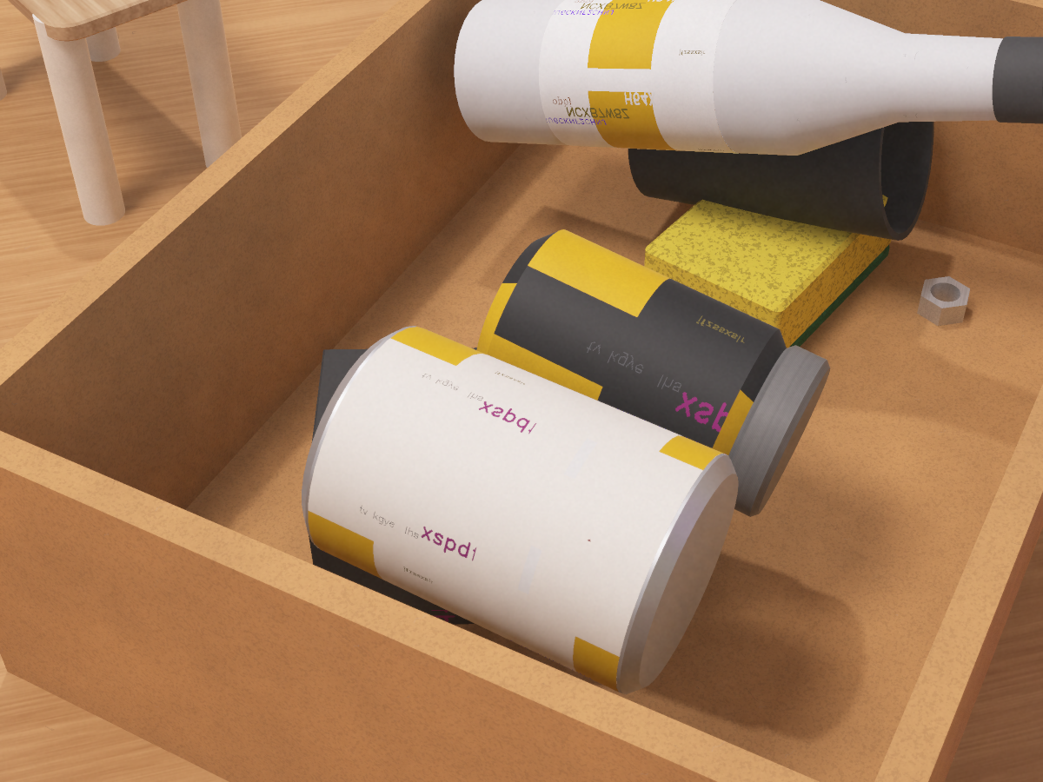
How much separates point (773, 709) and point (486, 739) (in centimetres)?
14.8

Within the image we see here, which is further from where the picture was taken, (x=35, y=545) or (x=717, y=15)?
(x=717, y=15)

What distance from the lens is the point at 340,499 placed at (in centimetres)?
44.1

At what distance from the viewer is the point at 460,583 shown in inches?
17.07

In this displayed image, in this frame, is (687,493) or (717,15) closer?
(687,493)

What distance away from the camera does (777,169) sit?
2.071ft

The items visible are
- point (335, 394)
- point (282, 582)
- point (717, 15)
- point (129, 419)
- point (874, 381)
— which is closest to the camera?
point (282, 582)

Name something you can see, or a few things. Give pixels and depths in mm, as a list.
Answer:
- nut [943,301]: 673 mm
- bottle [724,75]: 577 mm

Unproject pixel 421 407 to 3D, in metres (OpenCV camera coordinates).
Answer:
(-0.028, 0.005, 0.436)

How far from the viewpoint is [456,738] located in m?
0.417

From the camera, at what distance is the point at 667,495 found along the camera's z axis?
0.416m

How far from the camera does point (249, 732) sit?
0.477 meters

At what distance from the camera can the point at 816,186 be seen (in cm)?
62.4

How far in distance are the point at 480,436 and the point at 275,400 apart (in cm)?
21.4

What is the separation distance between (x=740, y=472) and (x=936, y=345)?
8.05 inches

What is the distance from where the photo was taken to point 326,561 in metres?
0.525

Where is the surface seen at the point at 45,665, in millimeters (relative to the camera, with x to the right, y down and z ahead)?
(-159, 92, 520)

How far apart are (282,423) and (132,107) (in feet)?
0.831
